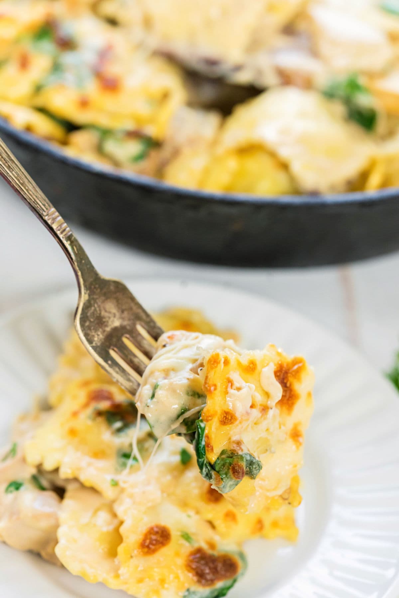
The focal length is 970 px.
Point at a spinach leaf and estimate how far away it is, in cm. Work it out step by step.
Position in the image: (224, 463)
Edge pixels: (194, 444), (254, 479)
Size in the image = sqrt((254 - 194)**2 + (479 - 444)**2) = 69 px
True size ~ 2.1 cm
Depth = focal length * true size / size in the image = 970 * 2.1 / 69 = 29.5 cm
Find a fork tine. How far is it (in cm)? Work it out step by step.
Position in the image: (130, 358)
Edge pixels: (118, 343), (143, 372)
Size in the image = sqrt((143 - 118)**2 + (372 - 343)**2) = 38 px
True size ~ 1.3 cm
Depth = focal length * true size / size in the image = 970 * 1.3 / 38 = 33.2 cm
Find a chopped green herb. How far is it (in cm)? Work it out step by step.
Position in the image: (354, 100)
Edge pixels: (335, 79), (375, 125)
Size in the image = sqrt((375 - 335)**2 + (125 - 79)**2) = 61 px
True size ~ 3.2 cm
Depth = focal length * true size / size in the image = 970 * 3.2 / 61 = 50.9 cm
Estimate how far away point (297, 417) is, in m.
0.314
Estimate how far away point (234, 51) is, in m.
0.514
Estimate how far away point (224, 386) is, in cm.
29.5
